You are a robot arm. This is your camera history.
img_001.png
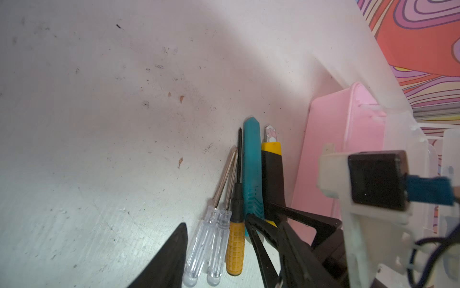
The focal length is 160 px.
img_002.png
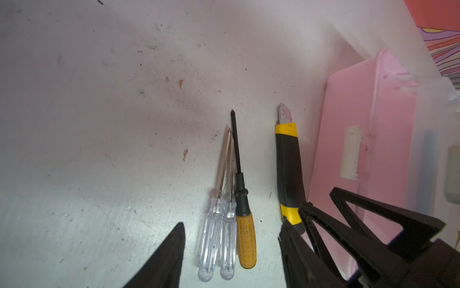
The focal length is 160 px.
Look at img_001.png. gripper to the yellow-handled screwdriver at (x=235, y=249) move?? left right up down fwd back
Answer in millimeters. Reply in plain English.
Reaching the yellow-handled screwdriver at (x=235, y=249) means the fingers travel 5 mm to the right, 99 mm down and 53 mm forward.

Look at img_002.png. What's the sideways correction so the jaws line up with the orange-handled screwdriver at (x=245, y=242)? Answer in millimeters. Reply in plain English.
Lining my fingers up with the orange-handled screwdriver at (x=245, y=242) takes a sideways move of 17 mm to the right.

